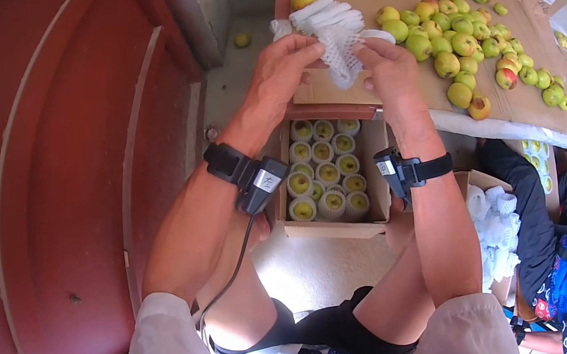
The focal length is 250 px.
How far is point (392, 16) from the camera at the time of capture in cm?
45.9

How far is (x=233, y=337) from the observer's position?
35.1 centimetres

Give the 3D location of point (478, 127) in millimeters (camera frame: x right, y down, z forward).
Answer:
(435, -132, 438)

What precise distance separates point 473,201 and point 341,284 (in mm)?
501

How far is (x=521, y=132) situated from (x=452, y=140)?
0.421m

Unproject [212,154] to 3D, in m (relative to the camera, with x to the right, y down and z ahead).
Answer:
(-0.079, -0.026, 0.270)

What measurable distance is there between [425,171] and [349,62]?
188mm

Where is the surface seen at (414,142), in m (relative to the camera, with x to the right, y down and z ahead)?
(0.147, -0.044, 0.256)

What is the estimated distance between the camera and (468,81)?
427 millimetres

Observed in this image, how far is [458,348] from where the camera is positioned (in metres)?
0.168

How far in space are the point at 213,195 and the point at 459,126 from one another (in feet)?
1.634

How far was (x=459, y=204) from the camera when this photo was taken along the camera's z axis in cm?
24.2

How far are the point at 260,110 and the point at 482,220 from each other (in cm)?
70.6

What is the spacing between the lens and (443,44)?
44.6 cm

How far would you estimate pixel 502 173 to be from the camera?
1.907 ft

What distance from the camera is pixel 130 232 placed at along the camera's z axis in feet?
1.428

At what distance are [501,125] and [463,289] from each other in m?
0.463

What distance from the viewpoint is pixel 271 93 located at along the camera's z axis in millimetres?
269
